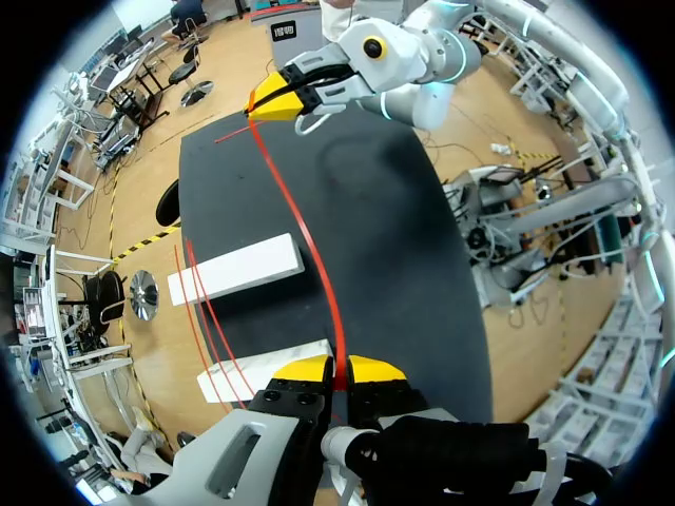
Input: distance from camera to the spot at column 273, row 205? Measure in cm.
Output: 49.7 cm
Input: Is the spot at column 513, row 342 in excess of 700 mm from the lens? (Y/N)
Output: Y
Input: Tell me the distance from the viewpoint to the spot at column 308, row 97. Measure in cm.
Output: 16.5 cm
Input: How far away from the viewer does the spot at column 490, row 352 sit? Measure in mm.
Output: 1247 mm
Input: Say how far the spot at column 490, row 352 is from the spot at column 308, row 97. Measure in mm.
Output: 1740 mm
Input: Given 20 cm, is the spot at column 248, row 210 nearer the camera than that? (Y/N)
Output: N
